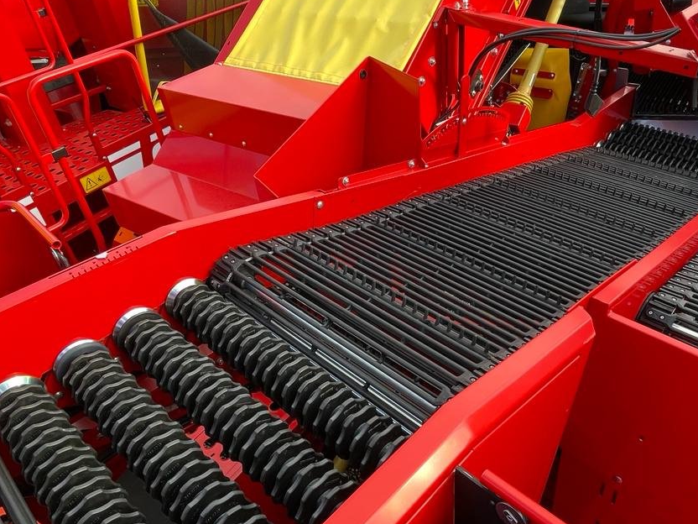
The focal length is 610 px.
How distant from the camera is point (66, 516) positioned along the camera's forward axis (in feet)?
4.28

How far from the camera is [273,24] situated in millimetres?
3510

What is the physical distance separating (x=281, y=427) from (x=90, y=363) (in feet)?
1.88

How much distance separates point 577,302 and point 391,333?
1.86 ft

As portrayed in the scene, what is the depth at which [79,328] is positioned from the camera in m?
1.76

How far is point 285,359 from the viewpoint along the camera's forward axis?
1667 mm

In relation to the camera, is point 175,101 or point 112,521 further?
point 175,101

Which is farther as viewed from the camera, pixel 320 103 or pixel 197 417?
pixel 320 103

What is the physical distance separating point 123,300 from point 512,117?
2.75 meters

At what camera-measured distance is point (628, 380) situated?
1.75m

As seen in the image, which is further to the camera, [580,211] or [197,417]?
[580,211]

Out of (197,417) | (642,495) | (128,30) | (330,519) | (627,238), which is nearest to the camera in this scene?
(330,519)

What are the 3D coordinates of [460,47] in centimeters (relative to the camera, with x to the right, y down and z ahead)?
(58, -110, 314)

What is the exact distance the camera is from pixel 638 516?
1.94m

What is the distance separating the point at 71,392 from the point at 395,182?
1.61m

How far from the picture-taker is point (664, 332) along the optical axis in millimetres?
1687

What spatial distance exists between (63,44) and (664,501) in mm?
5405

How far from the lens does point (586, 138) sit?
4008 mm

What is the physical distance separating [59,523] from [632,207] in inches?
104

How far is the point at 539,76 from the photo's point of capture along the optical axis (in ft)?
15.6

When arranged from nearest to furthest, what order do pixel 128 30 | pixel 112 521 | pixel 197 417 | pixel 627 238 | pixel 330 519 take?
pixel 330 519
pixel 112 521
pixel 197 417
pixel 627 238
pixel 128 30

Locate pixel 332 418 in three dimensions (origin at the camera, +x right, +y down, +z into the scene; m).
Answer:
(-0.04, 0.38, 1.48)

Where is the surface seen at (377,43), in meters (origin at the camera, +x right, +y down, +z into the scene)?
(0.15, -1.10, 3.12)
